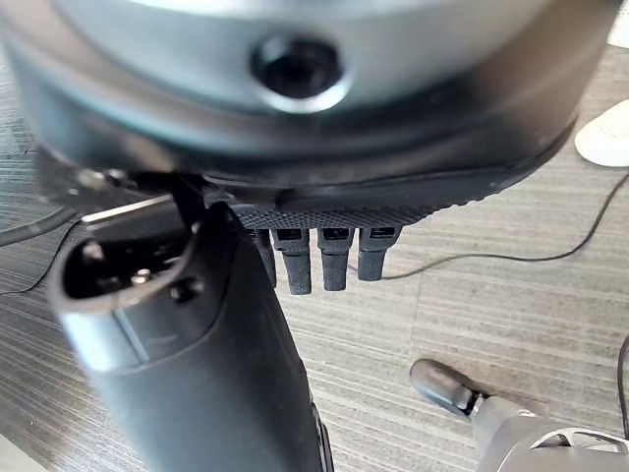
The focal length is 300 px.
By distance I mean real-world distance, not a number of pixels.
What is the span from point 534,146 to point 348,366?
0.687m

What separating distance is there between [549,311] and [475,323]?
0.132 meters

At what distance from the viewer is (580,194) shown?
1.921 ft

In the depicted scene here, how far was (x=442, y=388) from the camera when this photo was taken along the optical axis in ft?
1.883

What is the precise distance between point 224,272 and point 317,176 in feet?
0.095

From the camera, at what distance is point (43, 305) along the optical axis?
1.167 m

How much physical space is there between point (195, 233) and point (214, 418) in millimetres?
39

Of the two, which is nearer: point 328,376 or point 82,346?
point 82,346

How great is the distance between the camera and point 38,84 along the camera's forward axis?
0.044 meters

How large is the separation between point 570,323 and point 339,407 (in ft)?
1.605

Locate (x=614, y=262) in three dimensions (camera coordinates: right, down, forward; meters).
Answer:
(0.555, 0.027, 0.542)

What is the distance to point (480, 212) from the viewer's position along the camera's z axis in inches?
25.26

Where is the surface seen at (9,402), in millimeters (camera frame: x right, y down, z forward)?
(-974, 496, 920)

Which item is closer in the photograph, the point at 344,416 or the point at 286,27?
the point at 286,27

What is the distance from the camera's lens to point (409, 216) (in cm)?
9.3

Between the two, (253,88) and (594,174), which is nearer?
(253,88)

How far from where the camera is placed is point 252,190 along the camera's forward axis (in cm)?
6.6

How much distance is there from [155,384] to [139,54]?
2.19 inches

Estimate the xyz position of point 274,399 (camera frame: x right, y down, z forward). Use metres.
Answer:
(-0.010, 0.037, 0.073)

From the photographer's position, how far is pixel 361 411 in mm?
651

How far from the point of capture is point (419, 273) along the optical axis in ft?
2.162

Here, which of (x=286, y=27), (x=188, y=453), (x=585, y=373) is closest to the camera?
(x=286, y=27)

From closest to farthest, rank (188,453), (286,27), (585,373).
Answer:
1. (286,27)
2. (188,453)
3. (585,373)
